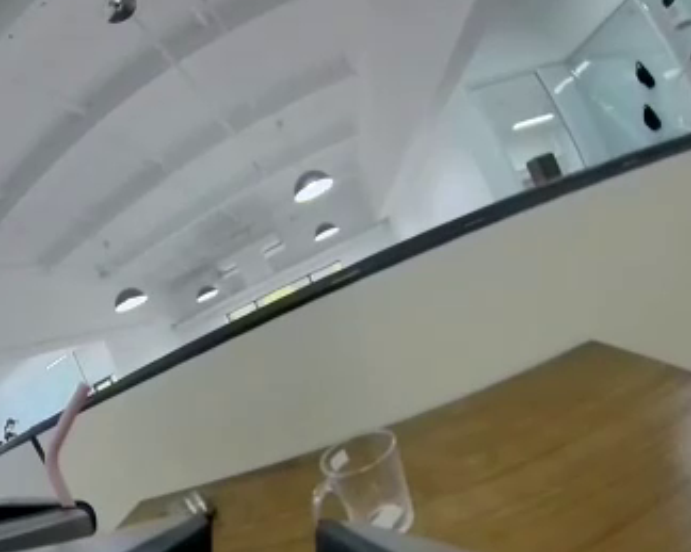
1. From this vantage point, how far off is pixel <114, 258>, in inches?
177.9in.
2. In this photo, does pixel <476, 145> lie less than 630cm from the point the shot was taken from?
Yes.
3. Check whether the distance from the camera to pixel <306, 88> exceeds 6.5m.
No.
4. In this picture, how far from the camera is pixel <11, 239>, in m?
2.846m.
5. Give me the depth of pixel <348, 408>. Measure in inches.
21.2in.
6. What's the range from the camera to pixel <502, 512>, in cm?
25.1cm.
